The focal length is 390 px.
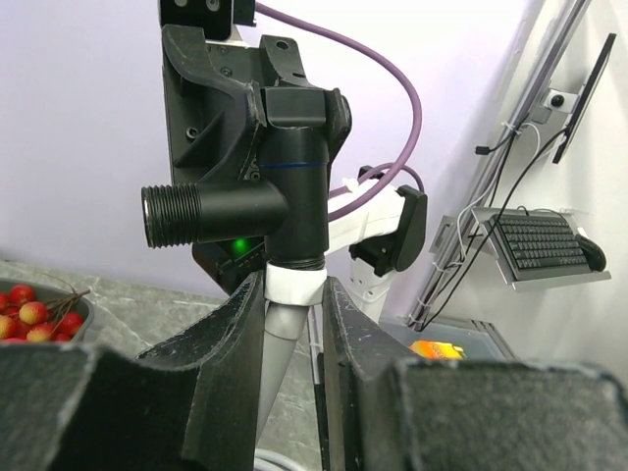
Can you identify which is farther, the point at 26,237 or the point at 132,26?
the point at 26,237

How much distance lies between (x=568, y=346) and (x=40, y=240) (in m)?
1.59

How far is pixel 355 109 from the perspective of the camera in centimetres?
81.7

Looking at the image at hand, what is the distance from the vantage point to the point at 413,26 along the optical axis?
760mm

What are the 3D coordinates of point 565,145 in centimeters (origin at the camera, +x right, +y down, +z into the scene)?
(44.5, -16.2, 66.9)

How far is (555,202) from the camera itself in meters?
1.02

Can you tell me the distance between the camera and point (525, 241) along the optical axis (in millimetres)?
817

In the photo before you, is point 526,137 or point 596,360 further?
point 596,360

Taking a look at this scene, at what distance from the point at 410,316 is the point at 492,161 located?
1.440 ft

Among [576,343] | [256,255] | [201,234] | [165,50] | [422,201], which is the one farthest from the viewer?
[576,343]

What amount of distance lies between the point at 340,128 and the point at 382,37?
0.74 meters

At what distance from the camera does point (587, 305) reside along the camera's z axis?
1.22 m

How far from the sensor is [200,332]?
8.9 cm

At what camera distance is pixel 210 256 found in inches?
12.59

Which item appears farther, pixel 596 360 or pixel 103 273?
pixel 596 360

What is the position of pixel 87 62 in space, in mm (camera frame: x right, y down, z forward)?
(-419, -327, 707)

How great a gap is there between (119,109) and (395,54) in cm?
56.5

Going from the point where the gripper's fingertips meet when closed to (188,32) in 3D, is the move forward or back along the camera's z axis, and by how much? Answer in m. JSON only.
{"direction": "forward", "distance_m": 0.045}

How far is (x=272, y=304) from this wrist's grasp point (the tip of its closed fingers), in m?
0.01

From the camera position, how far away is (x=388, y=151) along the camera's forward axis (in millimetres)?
864

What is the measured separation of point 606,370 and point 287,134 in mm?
1698

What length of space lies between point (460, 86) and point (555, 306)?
2.634 ft

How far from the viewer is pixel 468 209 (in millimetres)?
871

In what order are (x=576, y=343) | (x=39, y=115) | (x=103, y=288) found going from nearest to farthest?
(x=39, y=115) → (x=103, y=288) → (x=576, y=343)

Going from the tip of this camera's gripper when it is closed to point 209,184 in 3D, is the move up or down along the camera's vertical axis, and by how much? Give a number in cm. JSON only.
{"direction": "up", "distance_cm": 3.5}

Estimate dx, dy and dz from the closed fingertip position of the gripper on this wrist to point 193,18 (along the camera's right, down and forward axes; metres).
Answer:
(-0.063, -0.145, 0.071)

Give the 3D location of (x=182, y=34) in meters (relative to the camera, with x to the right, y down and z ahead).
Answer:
(-0.066, -0.103, 0.192)
